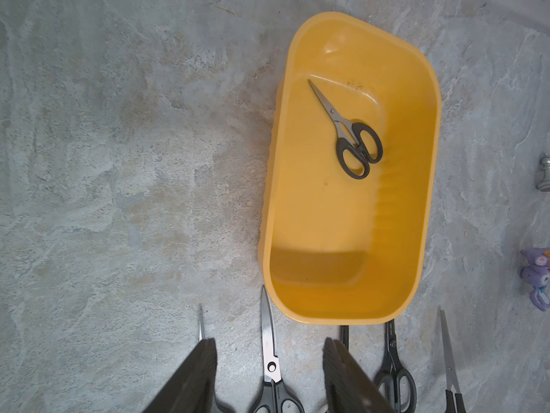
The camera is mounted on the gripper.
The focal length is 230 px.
Which has more distance from the camera: pixel (103, 226) or pixel (404, 373)? Format: JSON
Answer: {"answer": "pixel (404, 373)"}
Is pixel (338, 317) less than 10 centimeters from the camera? Format: JSON
Answer: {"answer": false}
Let me know the depth of pixel (492, 371). Report lengths in centimeters. Format: JSON
Answer: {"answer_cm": 36.0}
How far away from the viewer does pixel (198, 30) sit, in centimeters? Format: JSON
Answer: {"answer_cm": 21.8}
In this picture, how far from the camera is pixel (394, 20), in centimeters? Format: JSON
Answer: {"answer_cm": 28.2}
Estimate the camera's range to pixel (140, 49). Report lengths in centimeters. Format: JSON
Answer: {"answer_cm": 20.4}
How much is the distance from pixel (338, 317) to pixel (492, 371), in centimeters? Format: JSON
Answer: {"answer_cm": 36.6}
